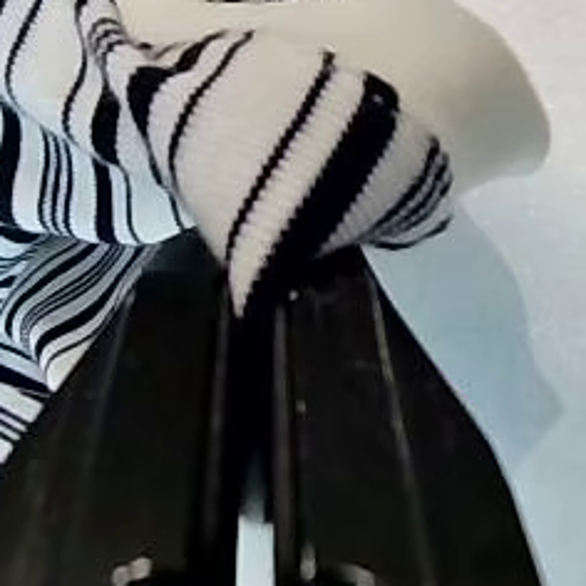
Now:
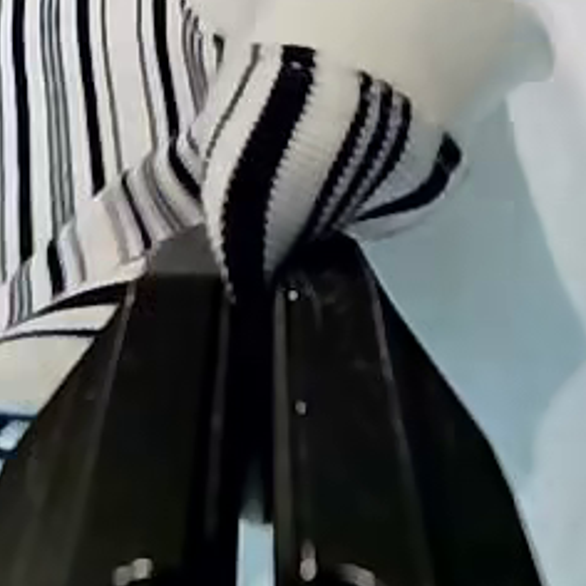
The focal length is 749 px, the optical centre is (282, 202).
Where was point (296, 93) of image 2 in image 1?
moved
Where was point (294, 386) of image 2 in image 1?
on the gripper
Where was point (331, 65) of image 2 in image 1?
moved
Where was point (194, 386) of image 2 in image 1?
on the gripper
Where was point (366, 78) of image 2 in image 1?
moved
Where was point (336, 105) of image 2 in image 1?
moved
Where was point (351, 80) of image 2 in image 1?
moved
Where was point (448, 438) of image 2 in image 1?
on the gripper
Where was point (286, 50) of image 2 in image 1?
moved
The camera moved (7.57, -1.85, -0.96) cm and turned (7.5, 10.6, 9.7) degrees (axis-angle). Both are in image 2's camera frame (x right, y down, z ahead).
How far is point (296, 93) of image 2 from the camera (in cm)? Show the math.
Same point in image 1: it moved, so can't triangulate
Depth by eye ≈ 7.7 cm
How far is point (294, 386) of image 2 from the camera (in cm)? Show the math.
Same point in image 1: it moves with the camera, so can't triangulate
Depth by eye ≈ 6.5 cm
